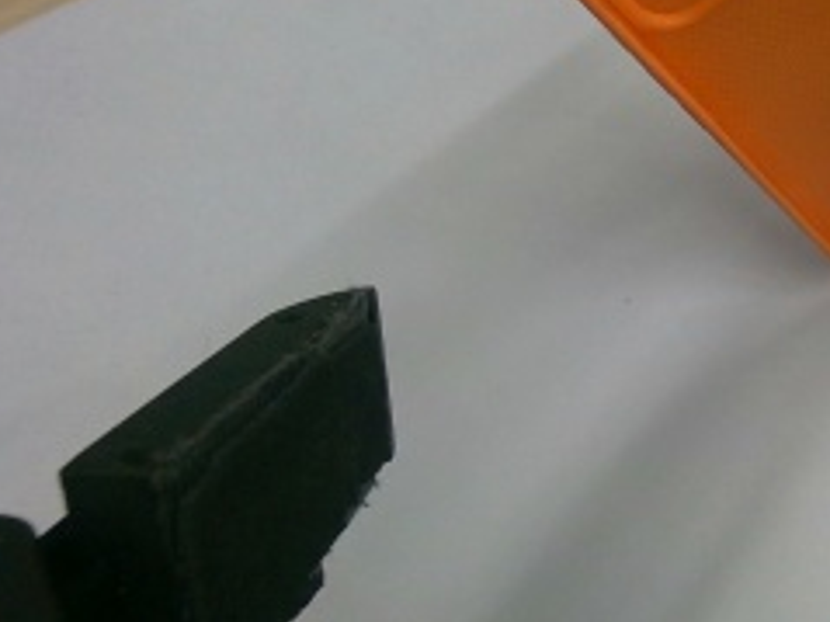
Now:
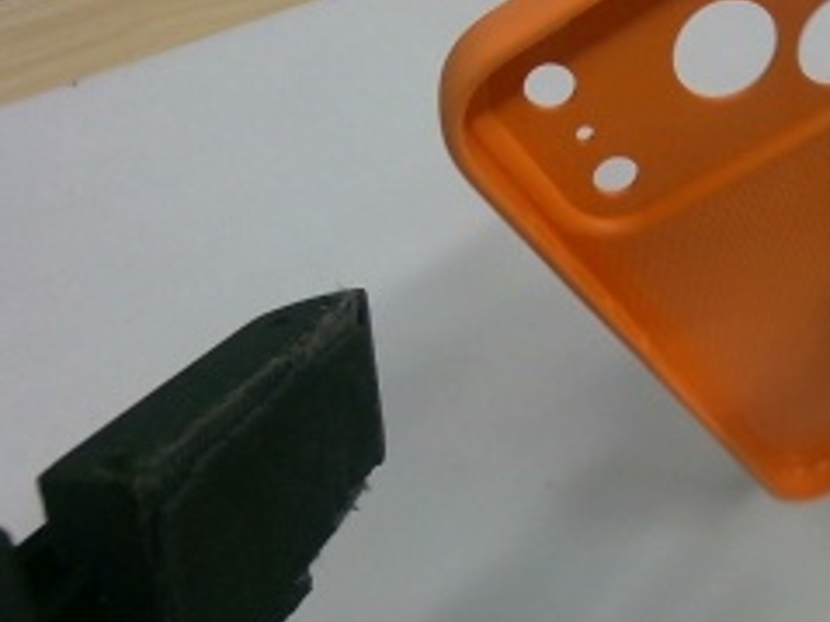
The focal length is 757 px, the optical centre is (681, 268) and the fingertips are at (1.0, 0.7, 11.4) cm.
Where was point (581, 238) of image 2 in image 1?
[651, 32]
